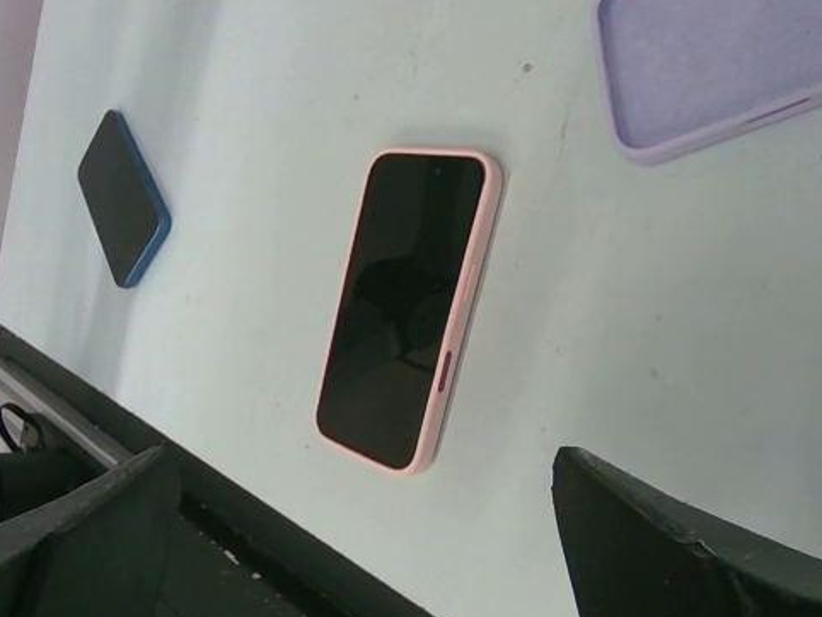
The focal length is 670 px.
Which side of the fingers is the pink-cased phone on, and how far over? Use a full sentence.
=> For the fingers to line up with the pink-cased phone, the hand should shift 3.8cm right.
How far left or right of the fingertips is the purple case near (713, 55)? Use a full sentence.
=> Lining my fingers up with the purple case takes a sideways move of 12.3cm right.
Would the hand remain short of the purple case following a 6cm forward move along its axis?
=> yes
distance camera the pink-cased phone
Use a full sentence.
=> Measured from the camera, the pink-cased phone is 29.7cm away.
